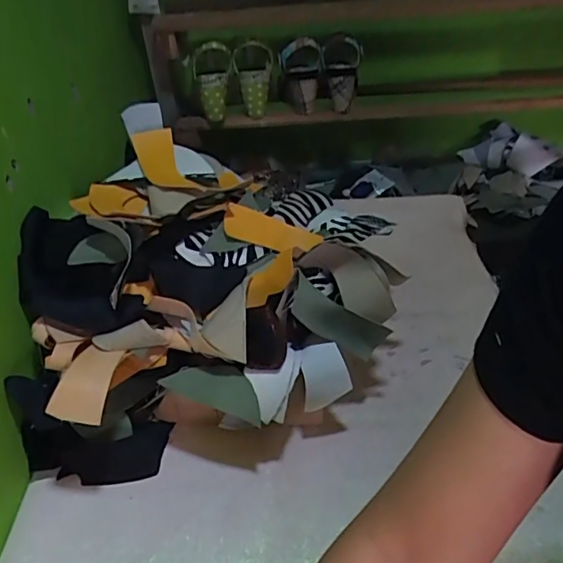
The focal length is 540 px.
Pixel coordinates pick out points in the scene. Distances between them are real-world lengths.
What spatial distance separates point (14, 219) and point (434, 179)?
97.1cm

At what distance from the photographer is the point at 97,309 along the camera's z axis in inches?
22.90

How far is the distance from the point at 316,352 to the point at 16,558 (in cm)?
35.4

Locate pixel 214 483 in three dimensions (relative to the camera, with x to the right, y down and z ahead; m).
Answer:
(-0.072, 0.218, 0.587)

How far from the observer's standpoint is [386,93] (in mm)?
1174

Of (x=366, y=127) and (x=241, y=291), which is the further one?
(x=366, y=127)

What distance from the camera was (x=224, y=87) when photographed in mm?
1071

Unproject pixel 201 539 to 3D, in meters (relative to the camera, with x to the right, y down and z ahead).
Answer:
(-0.080, 0.257, 0.541)

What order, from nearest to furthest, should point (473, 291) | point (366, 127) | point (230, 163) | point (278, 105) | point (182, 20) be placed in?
point (473, 291) < point (182, 20) < point (278, 105) < point (230, 163) < point (366, 127)

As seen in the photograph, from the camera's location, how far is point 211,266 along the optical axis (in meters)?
0.606

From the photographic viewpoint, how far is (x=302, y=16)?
98.6cm

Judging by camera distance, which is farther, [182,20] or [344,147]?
[344,147]

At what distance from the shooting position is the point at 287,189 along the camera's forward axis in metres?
1.257

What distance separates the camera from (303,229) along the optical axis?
0.660 m

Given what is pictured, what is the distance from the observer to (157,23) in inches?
37.12

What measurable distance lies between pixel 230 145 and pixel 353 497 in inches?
35.76

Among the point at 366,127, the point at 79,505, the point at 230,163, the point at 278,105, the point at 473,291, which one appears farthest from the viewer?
the point at 366,127

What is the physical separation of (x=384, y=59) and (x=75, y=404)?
0.969m

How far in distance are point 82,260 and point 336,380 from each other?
290 mm

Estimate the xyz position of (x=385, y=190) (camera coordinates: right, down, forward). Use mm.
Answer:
(230, -202, 1208)

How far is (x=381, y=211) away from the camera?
979mm

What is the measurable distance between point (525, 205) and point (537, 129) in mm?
332

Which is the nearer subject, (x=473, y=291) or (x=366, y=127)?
(x=473, y=291)
